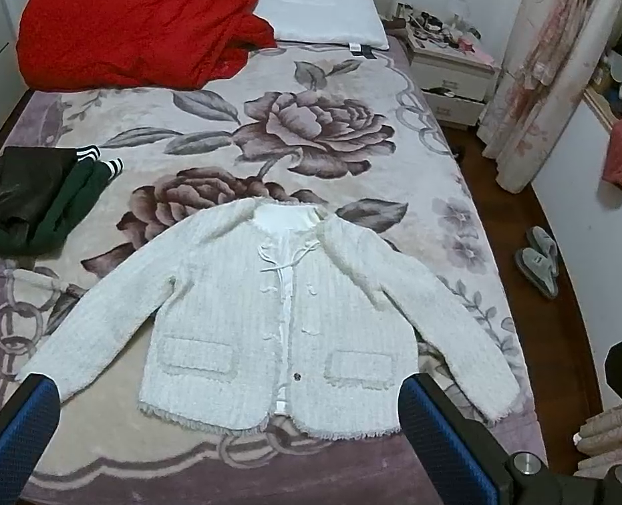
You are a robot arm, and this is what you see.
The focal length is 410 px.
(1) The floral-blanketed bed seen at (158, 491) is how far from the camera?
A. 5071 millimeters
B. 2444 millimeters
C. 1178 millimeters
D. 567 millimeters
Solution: D. 567 millimeters
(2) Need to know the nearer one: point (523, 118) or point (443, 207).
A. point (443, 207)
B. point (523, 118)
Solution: A. point (443, 207)
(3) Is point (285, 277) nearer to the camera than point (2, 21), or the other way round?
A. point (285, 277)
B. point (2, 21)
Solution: A. point (285, 277)
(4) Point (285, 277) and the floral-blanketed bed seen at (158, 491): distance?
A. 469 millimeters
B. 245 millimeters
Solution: A. 469 millimeters
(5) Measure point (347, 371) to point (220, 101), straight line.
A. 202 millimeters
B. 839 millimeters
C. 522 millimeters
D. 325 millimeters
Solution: B. 839 millimeters
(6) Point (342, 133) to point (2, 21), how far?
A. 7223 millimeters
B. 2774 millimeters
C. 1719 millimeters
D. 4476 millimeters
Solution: C. 1719 millimeters
